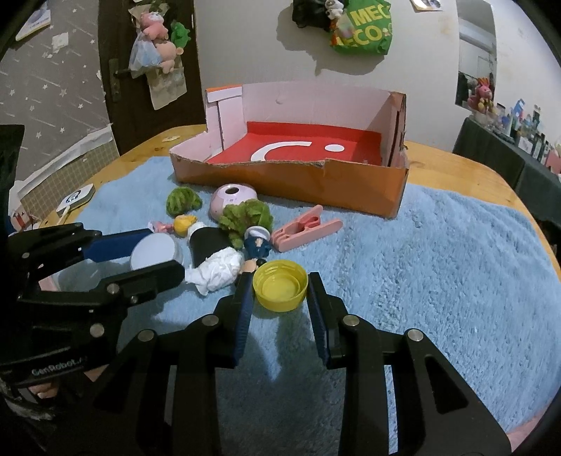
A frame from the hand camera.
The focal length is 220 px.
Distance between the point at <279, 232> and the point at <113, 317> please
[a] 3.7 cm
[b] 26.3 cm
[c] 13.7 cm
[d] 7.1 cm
c

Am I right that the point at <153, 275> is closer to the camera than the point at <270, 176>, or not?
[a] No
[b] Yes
b

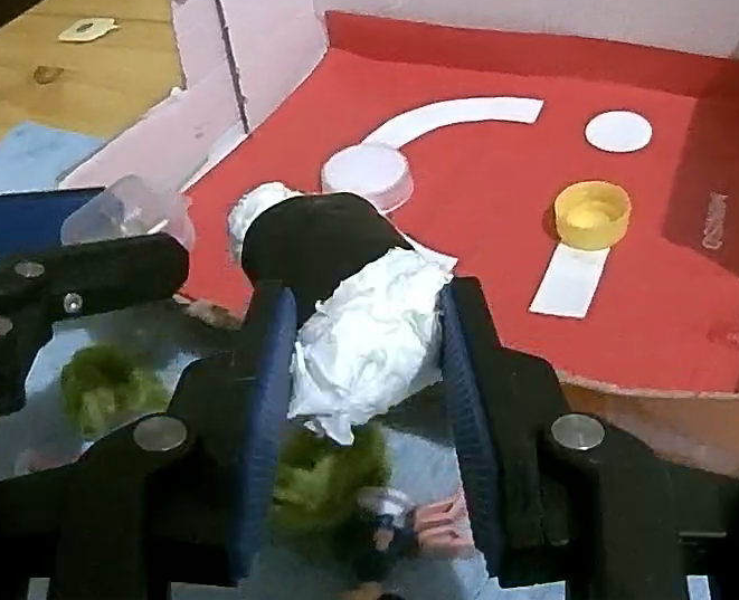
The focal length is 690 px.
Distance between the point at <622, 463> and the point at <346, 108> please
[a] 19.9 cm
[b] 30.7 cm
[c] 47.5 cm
b

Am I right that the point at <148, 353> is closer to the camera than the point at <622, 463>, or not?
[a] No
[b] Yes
a

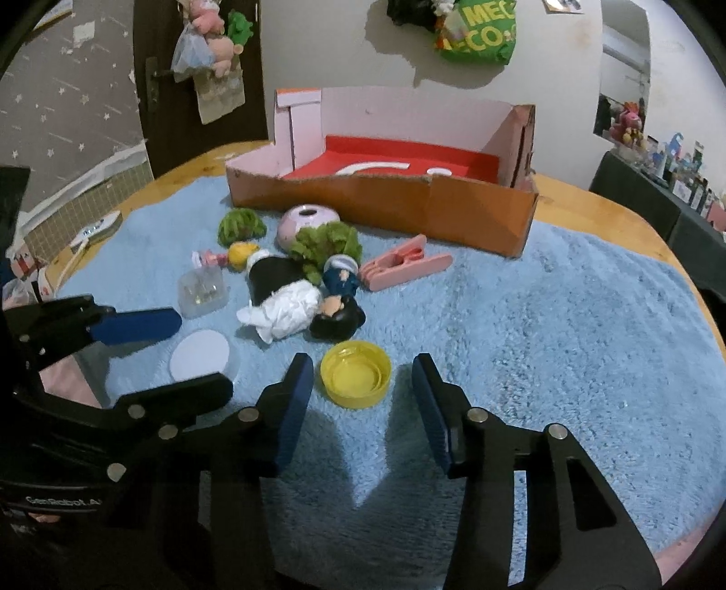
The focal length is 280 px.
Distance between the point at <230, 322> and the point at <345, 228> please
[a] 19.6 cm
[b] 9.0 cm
b

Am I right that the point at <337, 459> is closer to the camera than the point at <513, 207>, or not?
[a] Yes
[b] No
a

